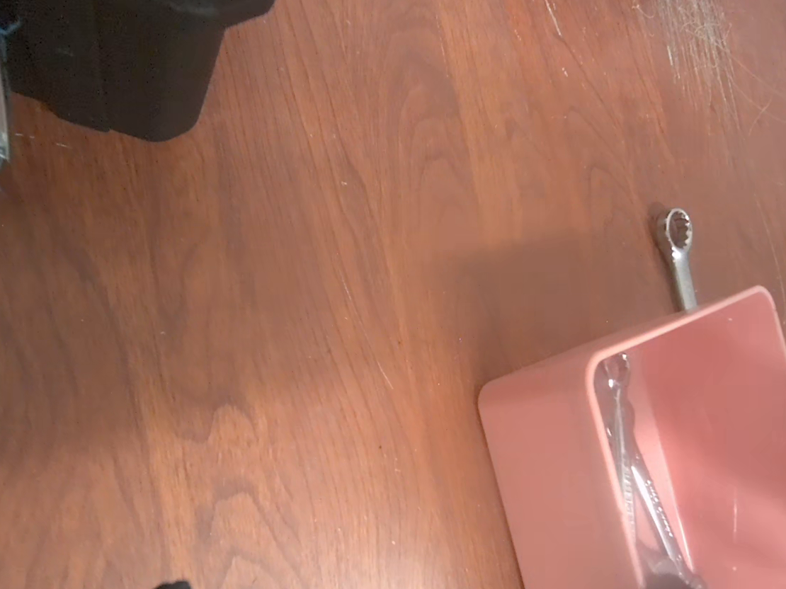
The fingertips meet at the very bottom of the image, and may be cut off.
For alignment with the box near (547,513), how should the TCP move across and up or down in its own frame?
Right 0.056 metres, then down 0.086 metres.
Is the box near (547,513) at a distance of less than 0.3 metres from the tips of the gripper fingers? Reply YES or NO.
YES.
